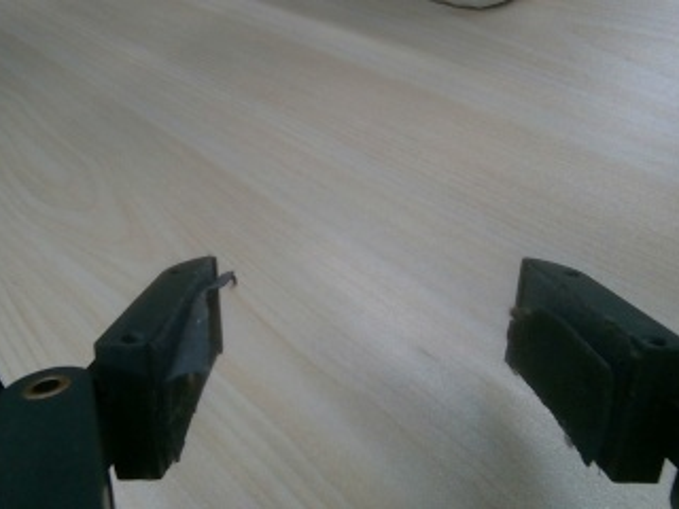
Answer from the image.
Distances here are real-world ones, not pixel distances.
Question: Measure the straight-line distance from the spot at pixel (542, 221) to the spot at pixel (599, 370).
Answer: About 92 mm

Question: The spot at pixel (542, 221) or the spot at pixel (26, 215), which one's closer?
Answer: The spot at pixel (542, 221)

Question: Along the viewing direction, how far away is the spot at pixel (641, 128)?
Answer: About 169 mm

